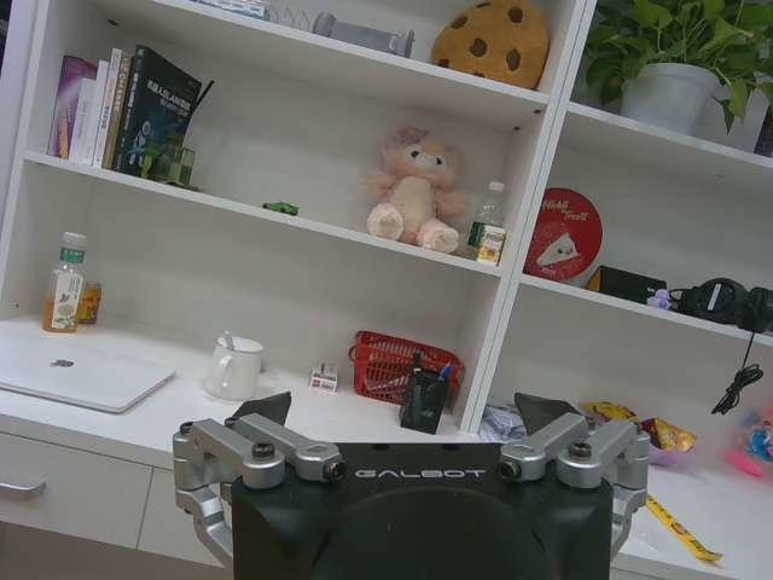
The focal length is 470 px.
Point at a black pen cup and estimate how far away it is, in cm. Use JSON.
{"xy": [424, 401], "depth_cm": 91.0}
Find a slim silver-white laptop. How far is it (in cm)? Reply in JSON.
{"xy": [79, 373], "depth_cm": 76.1}
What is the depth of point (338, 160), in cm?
114.8
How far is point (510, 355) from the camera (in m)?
1.211
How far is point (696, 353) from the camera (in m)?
1.220
